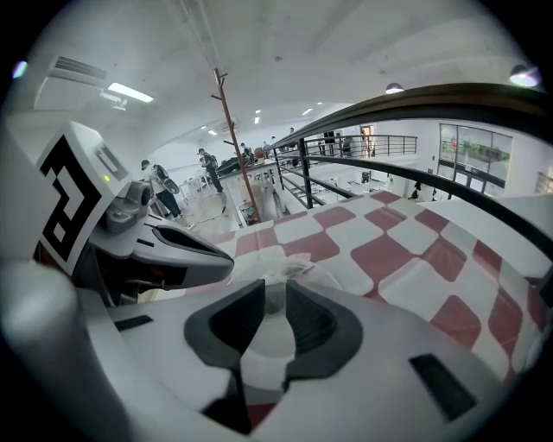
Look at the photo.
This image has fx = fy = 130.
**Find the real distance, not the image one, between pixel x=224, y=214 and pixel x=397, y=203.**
about 274.0 centimetres

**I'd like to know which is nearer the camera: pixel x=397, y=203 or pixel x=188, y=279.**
pixel x=188, y=279

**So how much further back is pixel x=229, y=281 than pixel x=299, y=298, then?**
about 9.8 centimetres

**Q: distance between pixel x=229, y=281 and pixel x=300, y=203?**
about 167.7 centimetres

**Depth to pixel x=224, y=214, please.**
about 260.9 centimetres

